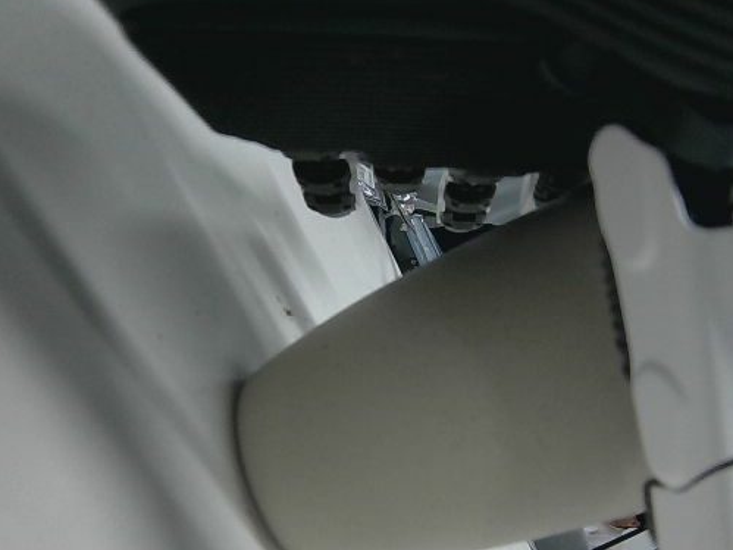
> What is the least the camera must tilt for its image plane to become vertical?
10°.
